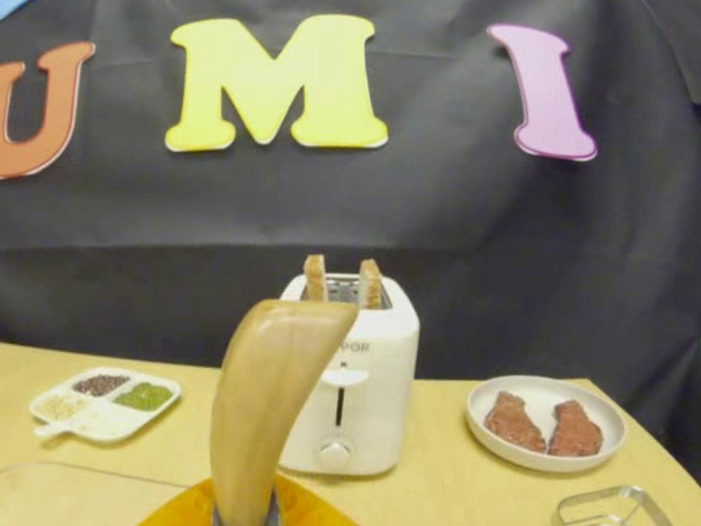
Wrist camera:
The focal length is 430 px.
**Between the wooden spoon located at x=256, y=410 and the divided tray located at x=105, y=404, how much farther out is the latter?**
It's 12.3 inches farther away.

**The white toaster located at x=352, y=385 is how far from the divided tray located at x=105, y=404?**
Somewhere around 12.1 inches.

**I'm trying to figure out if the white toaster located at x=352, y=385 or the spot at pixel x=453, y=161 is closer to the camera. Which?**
The white toaster located at x=352, y=385 is the nearer one.

